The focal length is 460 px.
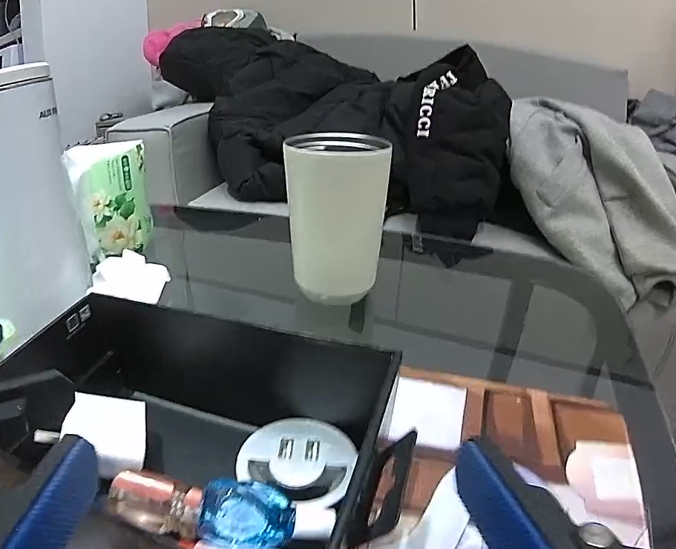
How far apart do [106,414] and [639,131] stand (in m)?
0.971

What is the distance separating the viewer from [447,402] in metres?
0.272

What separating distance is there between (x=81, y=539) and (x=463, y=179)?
703mm

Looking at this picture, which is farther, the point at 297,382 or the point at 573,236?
the point at 573,236

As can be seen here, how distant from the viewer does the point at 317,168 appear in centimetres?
32.1

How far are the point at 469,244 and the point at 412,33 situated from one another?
41.02 inches

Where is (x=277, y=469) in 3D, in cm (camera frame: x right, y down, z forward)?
(-2.7, 9.0, 19.6)

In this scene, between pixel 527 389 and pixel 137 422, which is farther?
pixel 527 389

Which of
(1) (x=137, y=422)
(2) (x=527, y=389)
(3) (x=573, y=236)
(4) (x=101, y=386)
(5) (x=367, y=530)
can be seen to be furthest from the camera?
(3) (x=573, y=236)

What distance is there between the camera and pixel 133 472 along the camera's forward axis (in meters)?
0.172

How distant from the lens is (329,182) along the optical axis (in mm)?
326

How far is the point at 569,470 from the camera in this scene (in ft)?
0.721

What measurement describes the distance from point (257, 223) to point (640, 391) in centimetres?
45.2

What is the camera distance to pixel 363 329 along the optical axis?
350mm

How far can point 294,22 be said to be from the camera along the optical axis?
4.456 ft

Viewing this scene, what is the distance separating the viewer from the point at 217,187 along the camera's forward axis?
980 mm

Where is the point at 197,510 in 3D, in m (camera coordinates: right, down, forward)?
(-0.057, 0.099, 0.166)

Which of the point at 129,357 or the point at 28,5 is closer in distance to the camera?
the point at 129,357

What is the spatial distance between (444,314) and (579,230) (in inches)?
18.19

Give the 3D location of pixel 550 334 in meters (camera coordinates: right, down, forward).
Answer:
(0.179, 0.046, 0.350)

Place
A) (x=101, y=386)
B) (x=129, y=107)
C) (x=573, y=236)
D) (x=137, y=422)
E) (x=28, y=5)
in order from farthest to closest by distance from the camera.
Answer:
1. (x=129, y=107)
2. (x=28, y=5)
3. (x=573, y=236)
4. (x=101, y=386)
5. (x=137, y=422)

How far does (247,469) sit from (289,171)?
0.225 m

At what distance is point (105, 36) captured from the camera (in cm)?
132.1
